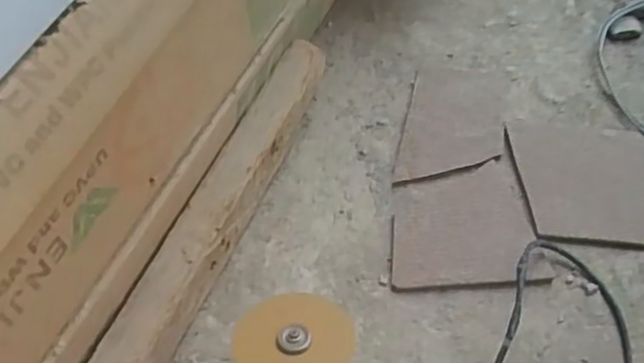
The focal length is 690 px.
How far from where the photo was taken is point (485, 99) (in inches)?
31.67

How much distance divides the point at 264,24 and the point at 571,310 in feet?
1.338

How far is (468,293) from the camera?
677mm

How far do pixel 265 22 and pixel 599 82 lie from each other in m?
0.417

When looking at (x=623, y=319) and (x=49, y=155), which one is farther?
(x=623, y=319)

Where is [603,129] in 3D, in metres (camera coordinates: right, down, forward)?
(0.322, -0.060, 0.776)

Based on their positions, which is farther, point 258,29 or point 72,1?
point 258,29

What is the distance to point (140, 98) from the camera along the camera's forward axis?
517mm

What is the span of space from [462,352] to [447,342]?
17 millimetres

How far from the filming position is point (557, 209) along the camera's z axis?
0.714 m

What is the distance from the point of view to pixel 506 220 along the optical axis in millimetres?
707

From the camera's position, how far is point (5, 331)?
469 millimetres

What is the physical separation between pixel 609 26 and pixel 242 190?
514mm

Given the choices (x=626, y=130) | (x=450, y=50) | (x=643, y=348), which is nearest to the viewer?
(x=643, y=348)

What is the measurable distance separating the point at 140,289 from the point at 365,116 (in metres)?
0.329

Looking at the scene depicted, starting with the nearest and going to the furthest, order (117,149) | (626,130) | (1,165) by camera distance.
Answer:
(1,165)
(117,149)
(626,130)

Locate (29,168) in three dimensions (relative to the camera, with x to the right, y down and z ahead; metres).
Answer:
(-0.175, -0.008, 0.430)

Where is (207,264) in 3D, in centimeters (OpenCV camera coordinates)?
(-10.7, 7.8, 66.1)

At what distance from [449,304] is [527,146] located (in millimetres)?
215

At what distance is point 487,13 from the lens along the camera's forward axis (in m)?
0.897

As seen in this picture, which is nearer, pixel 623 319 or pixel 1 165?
pixel 1 165

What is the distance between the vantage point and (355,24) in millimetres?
895

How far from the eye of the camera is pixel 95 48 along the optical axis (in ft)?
1.498
